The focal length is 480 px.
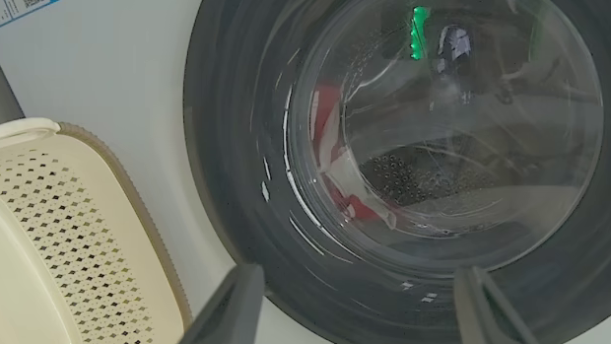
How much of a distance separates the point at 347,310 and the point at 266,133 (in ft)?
0.660

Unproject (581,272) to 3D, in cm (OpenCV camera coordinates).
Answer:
(26.8, 9.6, 43.1)

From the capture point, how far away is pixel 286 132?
0.522m

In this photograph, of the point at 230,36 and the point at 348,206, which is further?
the point at 348,206

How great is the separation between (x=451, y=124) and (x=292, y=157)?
17.6 cm

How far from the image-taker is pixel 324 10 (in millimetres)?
474

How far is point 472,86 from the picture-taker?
1.634 feet

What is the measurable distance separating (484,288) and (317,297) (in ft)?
1.386

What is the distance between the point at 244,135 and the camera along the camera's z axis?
0.483 m

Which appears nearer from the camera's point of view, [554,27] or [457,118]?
[554,27]

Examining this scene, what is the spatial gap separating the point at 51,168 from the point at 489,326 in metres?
0.510

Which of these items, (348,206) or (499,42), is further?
(348,206)

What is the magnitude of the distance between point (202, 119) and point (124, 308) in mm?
248

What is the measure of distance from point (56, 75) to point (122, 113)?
0.078 meters

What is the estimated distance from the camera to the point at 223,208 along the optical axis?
1.596 feet

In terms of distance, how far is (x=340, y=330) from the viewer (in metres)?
0.497

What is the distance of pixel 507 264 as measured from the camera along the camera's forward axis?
468 mm

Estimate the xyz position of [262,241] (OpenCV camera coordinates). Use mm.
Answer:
(-42, 72, 491)

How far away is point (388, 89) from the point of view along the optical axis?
0.535 meters

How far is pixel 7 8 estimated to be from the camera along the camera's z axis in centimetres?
53.3

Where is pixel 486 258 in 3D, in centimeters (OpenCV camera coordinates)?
(19.0, 9.1, 48.2)
